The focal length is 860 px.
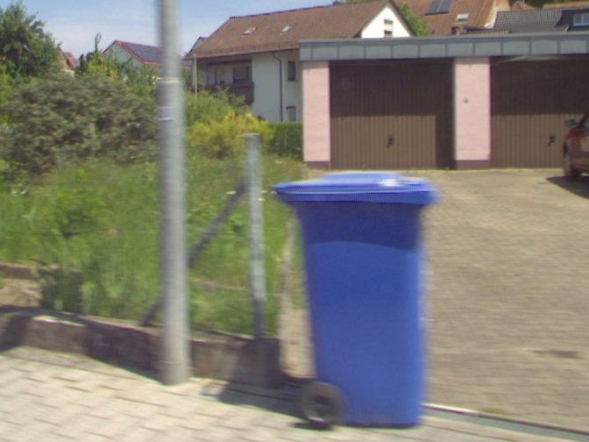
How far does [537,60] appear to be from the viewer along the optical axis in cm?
1746

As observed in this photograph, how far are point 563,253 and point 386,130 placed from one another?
31.4 feet

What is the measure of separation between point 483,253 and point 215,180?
3836mm

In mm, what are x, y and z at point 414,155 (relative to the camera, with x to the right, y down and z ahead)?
(2377, -1296, 17773)

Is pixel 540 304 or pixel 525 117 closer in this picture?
pixel 540 304

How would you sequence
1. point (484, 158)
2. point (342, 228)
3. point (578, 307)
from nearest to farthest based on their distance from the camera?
1. point (342, 228)
2. point (578, 307)
3. point (484, 158)

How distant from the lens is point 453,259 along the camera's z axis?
26.7 ft

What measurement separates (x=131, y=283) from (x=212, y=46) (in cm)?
5774

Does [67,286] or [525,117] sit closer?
[67,286]

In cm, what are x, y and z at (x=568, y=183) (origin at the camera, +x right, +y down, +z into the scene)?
(446, -63, 1489)

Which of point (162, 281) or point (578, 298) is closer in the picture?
point (162, 281)

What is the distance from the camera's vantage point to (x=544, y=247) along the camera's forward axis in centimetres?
877

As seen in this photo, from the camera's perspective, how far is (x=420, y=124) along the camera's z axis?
58.0 feet

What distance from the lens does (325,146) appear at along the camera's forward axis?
17.5m

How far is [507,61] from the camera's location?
57.2 ft

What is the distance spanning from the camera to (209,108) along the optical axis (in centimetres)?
2302

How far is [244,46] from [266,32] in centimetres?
206

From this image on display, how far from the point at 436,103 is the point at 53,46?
175 feet

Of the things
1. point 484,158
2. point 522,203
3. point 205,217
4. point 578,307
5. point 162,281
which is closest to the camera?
point 162,281

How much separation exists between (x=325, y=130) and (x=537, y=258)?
9.55 m

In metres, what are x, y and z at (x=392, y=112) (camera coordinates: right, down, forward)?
(1.93, -2.12, 17.65)

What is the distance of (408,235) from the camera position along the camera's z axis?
375cm

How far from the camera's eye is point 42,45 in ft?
210
